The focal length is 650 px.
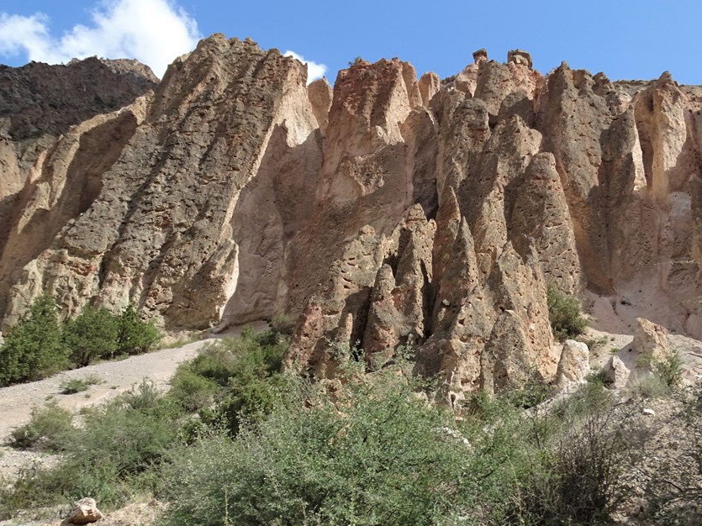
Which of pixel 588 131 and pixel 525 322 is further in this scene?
pixel 588 131

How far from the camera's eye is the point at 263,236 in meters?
24.0

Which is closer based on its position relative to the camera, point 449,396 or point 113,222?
point 449,396

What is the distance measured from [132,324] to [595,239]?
14273 millimetres

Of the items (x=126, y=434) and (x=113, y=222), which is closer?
(x=126, y=434)

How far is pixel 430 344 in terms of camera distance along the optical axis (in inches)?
472

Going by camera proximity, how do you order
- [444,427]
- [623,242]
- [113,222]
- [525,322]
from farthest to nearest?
[113,222], [623,242], [525,322], [444,427]

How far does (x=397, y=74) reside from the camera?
26.3 metres

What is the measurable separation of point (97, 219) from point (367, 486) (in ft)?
67.4

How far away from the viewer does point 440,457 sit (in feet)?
19.6

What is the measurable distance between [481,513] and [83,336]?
1684 cm

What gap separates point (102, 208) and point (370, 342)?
15.1 m

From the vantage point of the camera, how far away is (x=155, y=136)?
2634 cm

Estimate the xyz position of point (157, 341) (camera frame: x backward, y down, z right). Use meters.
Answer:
(-21.31, 2.54, -6.26)

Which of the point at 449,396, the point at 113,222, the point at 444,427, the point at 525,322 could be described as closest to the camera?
the point at 444,427

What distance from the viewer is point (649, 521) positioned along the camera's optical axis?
6.11 m

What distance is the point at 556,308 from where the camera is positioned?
14.8 metres

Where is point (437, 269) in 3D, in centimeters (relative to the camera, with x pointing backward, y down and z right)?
(-1470, 14, 196)

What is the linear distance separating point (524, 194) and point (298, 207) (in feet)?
34.4

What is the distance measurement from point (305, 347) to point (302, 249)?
944 centimetres

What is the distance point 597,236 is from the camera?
18.1m

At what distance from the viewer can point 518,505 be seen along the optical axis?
598cm

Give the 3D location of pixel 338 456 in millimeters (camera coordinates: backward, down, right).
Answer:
(-5979, 1771, -114)
